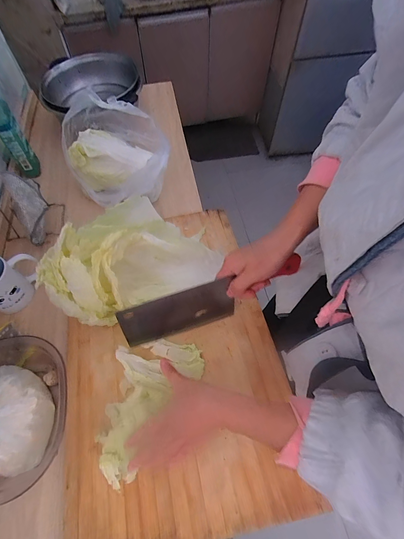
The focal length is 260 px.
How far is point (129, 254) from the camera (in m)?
0.39
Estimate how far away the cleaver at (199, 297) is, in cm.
37.5
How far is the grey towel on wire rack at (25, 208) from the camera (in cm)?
57.4
